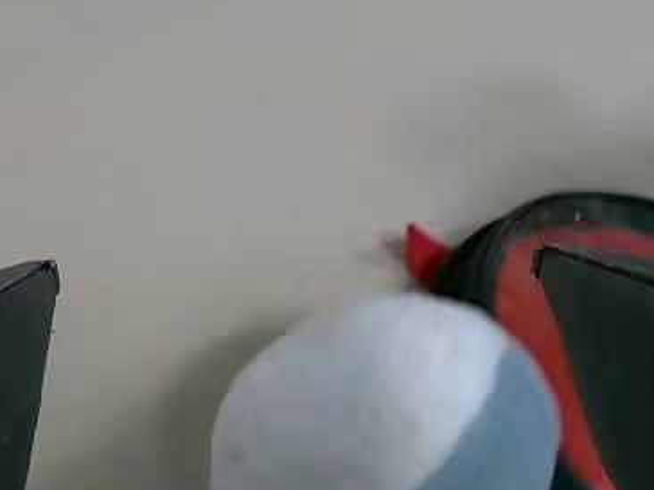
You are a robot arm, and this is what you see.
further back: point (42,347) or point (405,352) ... point (405,352)
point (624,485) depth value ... 3.7 in
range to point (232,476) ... 6.1 in
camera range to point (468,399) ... 6.2 in
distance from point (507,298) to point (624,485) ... 5.7 in
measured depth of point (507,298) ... 9.3 in
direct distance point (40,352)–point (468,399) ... 3.8 in
